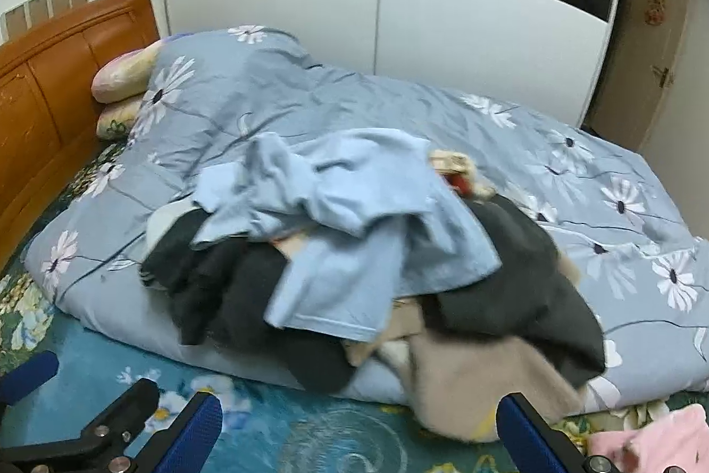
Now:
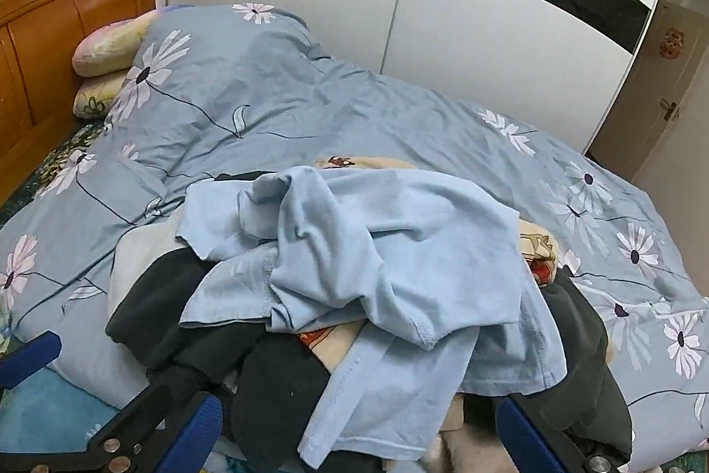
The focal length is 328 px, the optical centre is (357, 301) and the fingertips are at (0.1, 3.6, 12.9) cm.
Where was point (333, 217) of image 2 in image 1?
[286, 158]
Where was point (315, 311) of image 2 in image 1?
[279, 221]
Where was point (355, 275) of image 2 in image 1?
[299, 188]
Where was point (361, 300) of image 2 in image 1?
[303, 202]
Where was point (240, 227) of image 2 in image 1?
[236, 188]
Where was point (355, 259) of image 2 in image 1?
[299, 179]
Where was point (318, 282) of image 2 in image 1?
[280, 200]
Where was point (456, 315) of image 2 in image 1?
[375, 208]
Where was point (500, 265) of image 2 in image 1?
[410, 174]
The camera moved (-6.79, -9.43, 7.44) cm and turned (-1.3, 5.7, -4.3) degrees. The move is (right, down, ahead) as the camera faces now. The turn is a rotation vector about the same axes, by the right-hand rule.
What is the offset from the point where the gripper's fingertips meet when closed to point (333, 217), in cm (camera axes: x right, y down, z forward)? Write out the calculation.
Match in image 1: (286, 158)
Lens distortion: too large to triangulate
Depth ~ 20.1 cm
Right of the camera ~ -1.5 cm
Down from the camera ~ -5.3 cm
From the fingertips = (right, down, depth) - fingertips = (-1.5, -5.3, 20.1) - (0.1, 3.6, 12.9) = (-1.6, -8.9, 7.2) cm
Would the fingertips close on that exact spot? no
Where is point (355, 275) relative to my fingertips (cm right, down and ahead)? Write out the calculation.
Match in image 1: (299, 188)
Lens distortion: too large to triangulate
Depth ~ 19.3 cm
Right of the camera = (x - centre x) * depth / focal length = (355 - 357) * 19.3 / 328 = -0.1 cm
Down from the camera = (y - centre y) * depth / focal length = (275 - 301) * 19.3 / 328 = -1.5 cm
From the fingertips = (right, down, depth) - fingertips = (-0.1, -1.5, 19.3) - (0.1, 3.6, 12.9) = (-0.2, -5.1, 6.4) cm
Would the fingertips close on that exact spot? no
